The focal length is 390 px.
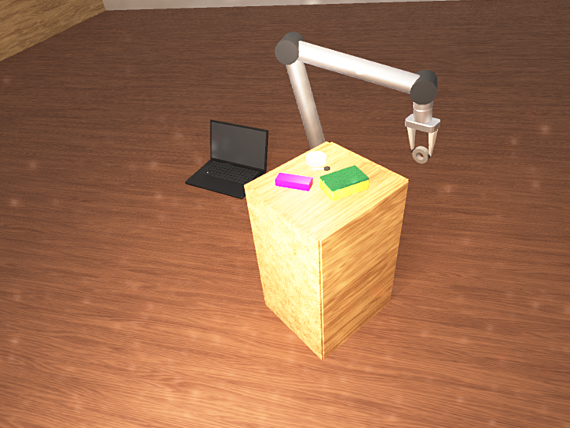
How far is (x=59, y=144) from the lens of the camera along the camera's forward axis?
7.346 ft

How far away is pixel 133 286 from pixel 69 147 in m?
1.222

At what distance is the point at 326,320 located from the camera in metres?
1.019

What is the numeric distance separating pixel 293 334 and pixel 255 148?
93.7 centimetres

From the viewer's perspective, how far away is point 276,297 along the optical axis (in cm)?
118.2

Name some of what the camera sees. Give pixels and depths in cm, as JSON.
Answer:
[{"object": "cap", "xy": [316, 159], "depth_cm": 103.2}, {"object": "laptop", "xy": [233, 159], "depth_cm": 191.3}, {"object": "sponge", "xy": [343, 182], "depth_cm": 91.5}]

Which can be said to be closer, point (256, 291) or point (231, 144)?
point (256, 291)

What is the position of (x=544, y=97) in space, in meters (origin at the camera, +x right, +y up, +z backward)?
(1.458, 0.656, -2.221)

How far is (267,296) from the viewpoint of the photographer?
4.065 ft

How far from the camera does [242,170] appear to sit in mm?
1870

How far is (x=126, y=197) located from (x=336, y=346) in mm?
1184

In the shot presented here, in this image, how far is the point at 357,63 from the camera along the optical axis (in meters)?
1.338

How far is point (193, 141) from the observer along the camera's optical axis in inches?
84.75

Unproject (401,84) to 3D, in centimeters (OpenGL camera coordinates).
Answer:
(39.2, 43.4, -132.7)

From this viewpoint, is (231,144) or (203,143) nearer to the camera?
(231,144)

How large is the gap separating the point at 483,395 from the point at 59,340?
1.246m

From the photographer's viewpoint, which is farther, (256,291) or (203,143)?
(203,143)

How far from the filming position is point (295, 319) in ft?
3.743
